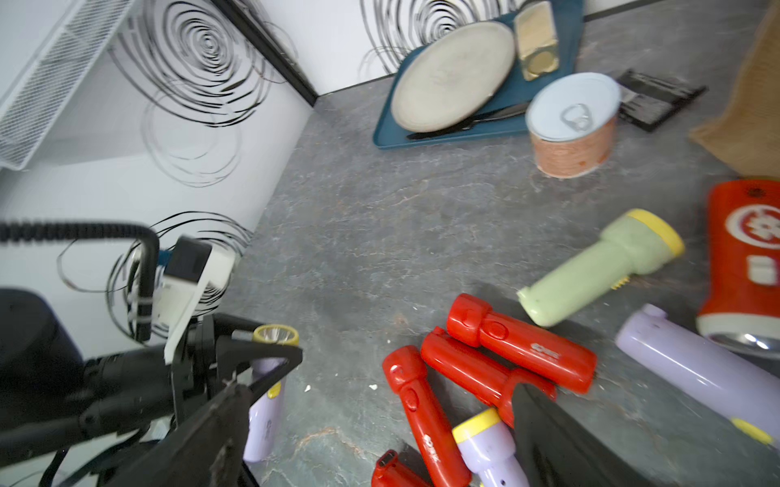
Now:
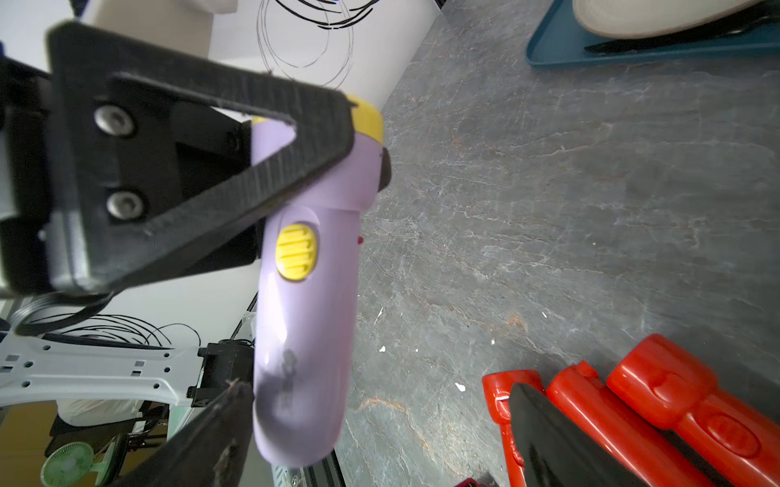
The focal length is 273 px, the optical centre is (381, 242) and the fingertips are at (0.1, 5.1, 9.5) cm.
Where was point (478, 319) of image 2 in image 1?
[377, 329]
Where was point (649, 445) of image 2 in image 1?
[471, 357]
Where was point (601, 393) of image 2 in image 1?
[448, 341]
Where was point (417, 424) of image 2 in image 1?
[347, 436]
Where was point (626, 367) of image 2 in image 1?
[451, 317]
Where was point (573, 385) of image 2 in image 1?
[433, 343]
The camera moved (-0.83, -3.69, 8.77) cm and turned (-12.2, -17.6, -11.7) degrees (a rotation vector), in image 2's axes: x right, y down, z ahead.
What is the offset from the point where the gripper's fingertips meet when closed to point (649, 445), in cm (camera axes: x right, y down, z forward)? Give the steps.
Match in image 1: (471, 357)
Lens distortion: small
Without the rotation = (471, 357) rotated by (12.2, 17.6, 11.7) degrees = (543, 330)
Parallax in y = 330 - 445 = -115 px
Pixels from centre = 330 - 242 = 88 px
Depth = (focal length * move down - pixels from centre * move ahead) / parallax = (273 * (-3.69) - 88 * 8.77) / (-115) = (-1007.37 - 771.76) / (-115) = -1779.13 / (-115) = 15.5 cm
Right of the camera ~ 15.3 cm
Down from the camera ~ 10.8 cm
Offset = (right, down, depth) - fingertips = (15.3, 10.8, 15.5) - (0.1, 5.1, 9.5) = (15.2, 5.7, 6.0) cm
Between the fingers? no
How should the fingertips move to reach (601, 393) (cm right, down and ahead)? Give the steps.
Match in image 1: (448, 341)
Lens distortion: small
Without the rotation = (448, 341) rotated by (12.2, 17.6, 11.7) degrees = (521, 308)
Parallax in y = 308 - 393 = -85 px
Pixels from centre = 308 - 242 = 66 px
Depth = (focal length * move down - pixels from centre * move ahead) / parallax = (273 * (-3.69) - 66 * 8.77) / (-85) = (-1007.37 - 578.82) / (-85) = -1586.19 / (-85) = 18.7 cm
Right of the camera ~ 15.1 cm
Down from the camera ~ 9.7 cm
Offset = (right, down, depth) - fingertips = (15.1, 9.7, 18.7) - (0.1, 5.1, 9.5) = (15.0, 4.6, 9.2) cm
Between the fingers? no
